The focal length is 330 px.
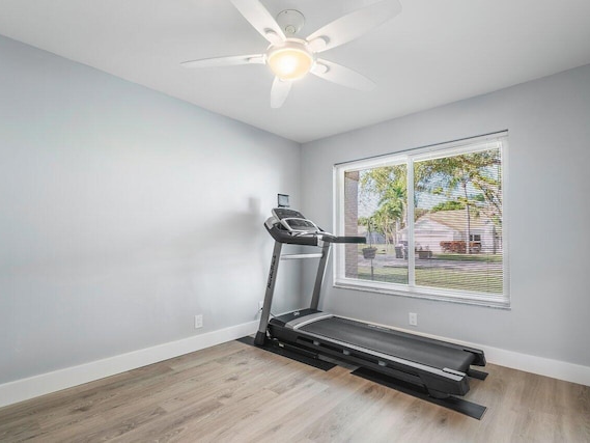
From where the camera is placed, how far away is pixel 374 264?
3935mm

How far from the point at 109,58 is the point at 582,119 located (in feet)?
12.2

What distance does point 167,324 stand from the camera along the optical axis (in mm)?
3099

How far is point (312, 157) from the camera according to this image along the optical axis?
451 centimetres

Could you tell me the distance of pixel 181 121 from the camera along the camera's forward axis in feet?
10.7

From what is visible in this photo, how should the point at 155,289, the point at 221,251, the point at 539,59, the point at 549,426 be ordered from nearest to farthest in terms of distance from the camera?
the point at 549,426 → the point at 539,59 → the point at 155,289 → the point at 221,251

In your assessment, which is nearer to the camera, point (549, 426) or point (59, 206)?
point (549, 426)

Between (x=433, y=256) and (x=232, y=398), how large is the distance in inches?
93.1

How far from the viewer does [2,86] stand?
7.52 ft

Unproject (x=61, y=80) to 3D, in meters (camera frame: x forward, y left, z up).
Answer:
(2.54, 1.77, 1.07)

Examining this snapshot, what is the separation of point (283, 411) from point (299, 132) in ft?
10.3

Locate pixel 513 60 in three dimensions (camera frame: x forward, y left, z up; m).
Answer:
(2.45, -1.67, 1.23)

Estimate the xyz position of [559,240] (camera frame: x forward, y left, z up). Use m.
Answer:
(2.58, -2.14, -0.15)

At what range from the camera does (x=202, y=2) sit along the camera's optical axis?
1901 mm

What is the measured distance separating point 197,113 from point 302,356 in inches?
104

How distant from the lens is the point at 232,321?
3.65 metres

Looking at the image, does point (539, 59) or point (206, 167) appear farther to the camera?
point (206, 167)

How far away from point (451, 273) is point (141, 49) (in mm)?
3349

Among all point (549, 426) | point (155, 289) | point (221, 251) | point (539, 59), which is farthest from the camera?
point (221, 251)

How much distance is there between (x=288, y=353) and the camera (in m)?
3.18

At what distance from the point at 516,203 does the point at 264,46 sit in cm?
246

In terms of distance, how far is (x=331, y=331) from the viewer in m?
3.18

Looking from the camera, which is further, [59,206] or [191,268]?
[191,268]
